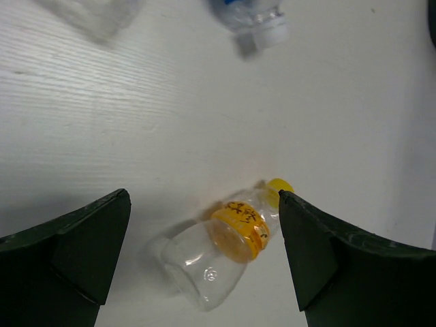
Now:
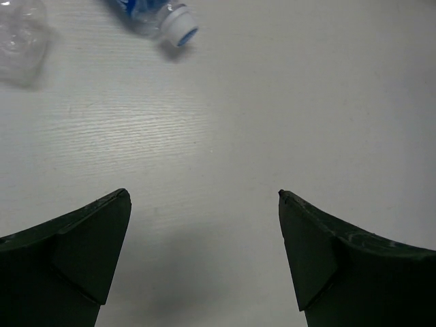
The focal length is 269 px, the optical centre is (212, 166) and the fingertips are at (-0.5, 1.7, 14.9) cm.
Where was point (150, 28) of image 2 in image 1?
[233, 18]
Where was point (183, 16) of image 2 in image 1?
[281, 26]
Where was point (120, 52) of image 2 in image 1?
[201, 33]
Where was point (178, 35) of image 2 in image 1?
[269, 41]
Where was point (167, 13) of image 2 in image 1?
[268, 19]
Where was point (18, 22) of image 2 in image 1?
out of view
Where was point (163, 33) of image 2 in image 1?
[247, 29]
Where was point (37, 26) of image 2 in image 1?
out of view
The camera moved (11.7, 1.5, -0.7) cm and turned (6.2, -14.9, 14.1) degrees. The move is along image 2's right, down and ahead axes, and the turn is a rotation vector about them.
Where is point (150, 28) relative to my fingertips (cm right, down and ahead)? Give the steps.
Same point in image 1: (233, 18)
Lens distortion: small
With the camera's turn undone = (233, 18) rotated by (-6.2, 14.9, -14.1) degrees = (269, 40)
Shift in x = 269 - 150 = 119 px
Pixels from centre = 269 - 212 = 57 px
Depth = (focal length * move right - pixels from centre * move ahead) / shift = (269 * 11.7 - 57 * (-0.7)) / 119 = (3147.3 - (-39.9)) / 119 = 3187.2 / 119 = 26.8 cm
Right of the camera = (x - centre x) * depth / focal length = (150 - 212) * 26.8 / 269 = -6.2 cm
Down from the camera = (y - centre y) * depth / focal length = (28 - 166) * 26.8 / 269 = -13.7 cm
Offset = (right, down, depth) - fingertips = (-6.2, -13.7, 26.8) - (-0.5, 1.7, 14.9) = (-5.7, -15.4, 11.9) cm
Is that point where the fingertips would close? no
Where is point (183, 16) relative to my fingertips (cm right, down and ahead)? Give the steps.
Same point in image 1: (281, 26)
Lens distortion: small
With the camera's turn undone = (281, 26) rotated by (-6.2, 14.9, -14.1) degrees = (320, 29)
Shift in x = 320 - 183 = 137 px
Pixels from centre = 320 - 212 = 108 px
Depth = (focal length * move right - pixels from centre * move ahead) / shift = (269 * 11.7 - 108 * (-0.7)) / 137 = (3147.3 - (-75.6)) / 137 = 3222.9 / 137 = 23.5 cm
Right of the camera ≈ -2.6 cm
Down from the camera ≈ -13.2 cm
Offset = (right, down, depth) - fingertips = (-2.6, -13.2, 23.5) - (-0.5, 1.7, 14.9) = (-2.1, -14.9, 8.6) cm
Is that point where the fingertips would close? no
